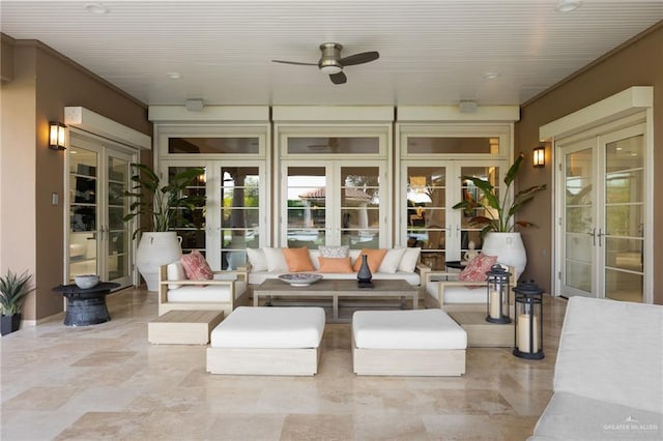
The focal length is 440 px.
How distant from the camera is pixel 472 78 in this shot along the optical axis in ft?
19.6

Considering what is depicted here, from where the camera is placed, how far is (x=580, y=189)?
236 inches

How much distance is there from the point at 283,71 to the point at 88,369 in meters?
4.01

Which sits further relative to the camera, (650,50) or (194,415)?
(650,50)

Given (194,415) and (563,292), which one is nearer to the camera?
(194,415)

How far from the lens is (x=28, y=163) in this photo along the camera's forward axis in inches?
186

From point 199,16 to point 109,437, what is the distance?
11.5ft

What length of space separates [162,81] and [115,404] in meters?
4.69

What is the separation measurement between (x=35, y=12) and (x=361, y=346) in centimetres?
413

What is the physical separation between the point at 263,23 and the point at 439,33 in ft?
5.80

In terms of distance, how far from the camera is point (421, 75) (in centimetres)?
586

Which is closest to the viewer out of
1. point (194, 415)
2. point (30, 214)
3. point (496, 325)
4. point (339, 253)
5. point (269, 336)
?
point (194, 415)

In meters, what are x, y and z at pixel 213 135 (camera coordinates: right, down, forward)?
(-2.09, -1.52, 7.92)

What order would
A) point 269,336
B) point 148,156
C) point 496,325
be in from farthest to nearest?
1. point 148,156
2. point 496,325
3. point 269,336

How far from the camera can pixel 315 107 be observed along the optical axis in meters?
7.49

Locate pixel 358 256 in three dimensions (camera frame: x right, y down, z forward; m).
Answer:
(0.39, 0.51, 6.32)

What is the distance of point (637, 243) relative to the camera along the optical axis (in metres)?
4.82

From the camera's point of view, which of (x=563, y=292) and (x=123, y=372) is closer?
(x=123, y=372)

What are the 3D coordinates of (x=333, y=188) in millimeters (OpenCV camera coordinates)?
(28, -564, 7941)

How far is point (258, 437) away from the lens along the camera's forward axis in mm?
2311

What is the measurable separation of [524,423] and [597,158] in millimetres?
4285

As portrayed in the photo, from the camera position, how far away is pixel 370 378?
3158 millimetres

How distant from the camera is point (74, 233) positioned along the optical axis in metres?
5.61
